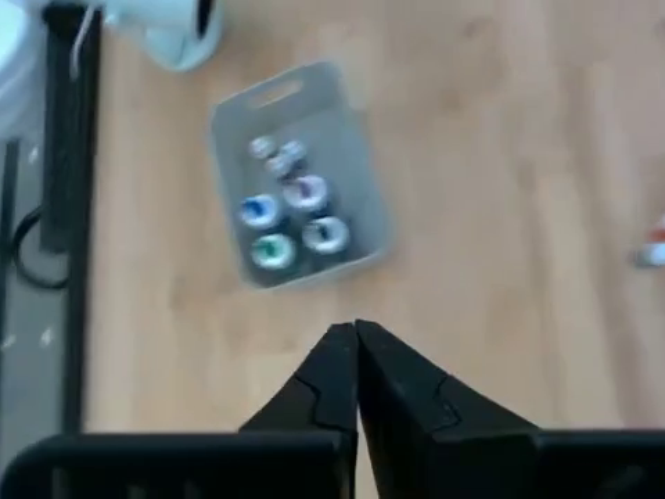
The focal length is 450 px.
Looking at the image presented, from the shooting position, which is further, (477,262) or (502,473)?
(477,262)

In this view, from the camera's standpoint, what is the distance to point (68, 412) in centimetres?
48.2

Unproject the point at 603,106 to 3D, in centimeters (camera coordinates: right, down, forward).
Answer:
(25.6, -13.6, 43.8)

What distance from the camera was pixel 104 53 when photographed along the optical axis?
58.9 cm

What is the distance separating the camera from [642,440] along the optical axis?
0.121 feet

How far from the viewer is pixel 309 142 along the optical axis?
0.492 m

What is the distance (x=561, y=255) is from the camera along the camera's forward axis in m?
0.419

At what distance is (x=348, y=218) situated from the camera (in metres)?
0.468

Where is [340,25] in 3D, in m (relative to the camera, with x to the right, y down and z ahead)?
(0.008, -0.258, 0.518)

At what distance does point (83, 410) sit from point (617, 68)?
66.0 centimetres

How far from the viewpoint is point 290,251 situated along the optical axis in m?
0.401

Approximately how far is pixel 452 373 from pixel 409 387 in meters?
0.372

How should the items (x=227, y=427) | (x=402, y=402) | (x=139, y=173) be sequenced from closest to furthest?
(x=402, y=402)
(x=227, y=427)
(x=139, y=173)

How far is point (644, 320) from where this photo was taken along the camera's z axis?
1.295 ft

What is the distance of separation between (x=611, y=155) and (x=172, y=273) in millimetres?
460

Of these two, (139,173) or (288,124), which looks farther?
(139,173)

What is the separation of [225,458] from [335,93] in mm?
474
